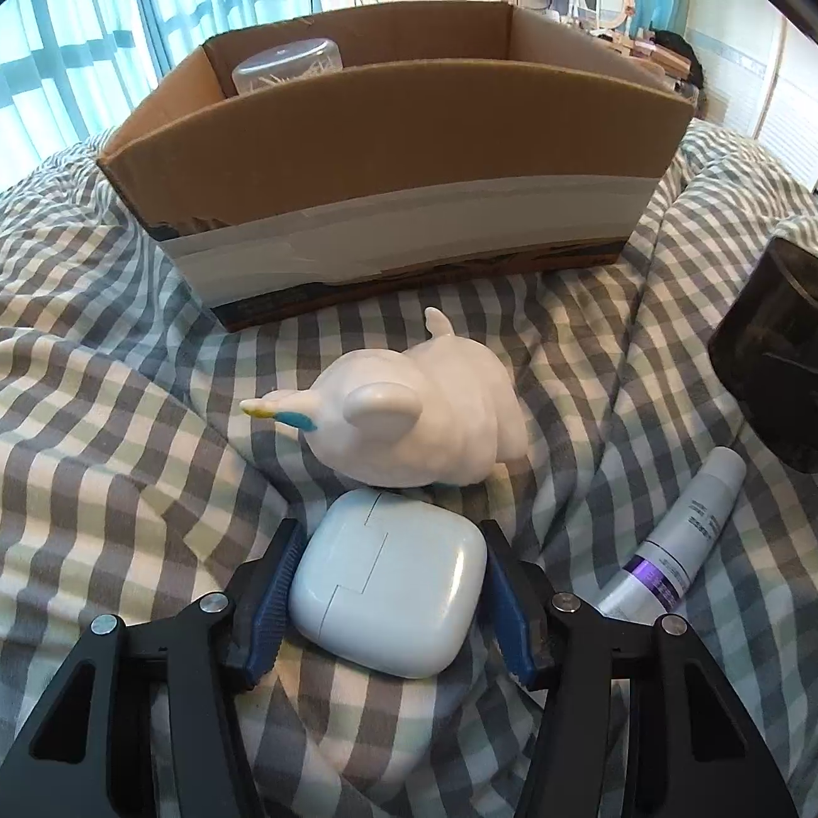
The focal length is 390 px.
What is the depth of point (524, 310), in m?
0.172
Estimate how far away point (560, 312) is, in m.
0.165
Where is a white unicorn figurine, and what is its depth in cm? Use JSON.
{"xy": [421, 421], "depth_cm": 9.1}
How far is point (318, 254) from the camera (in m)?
0.132
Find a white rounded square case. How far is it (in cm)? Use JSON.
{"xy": [390, 598], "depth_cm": 9.0}
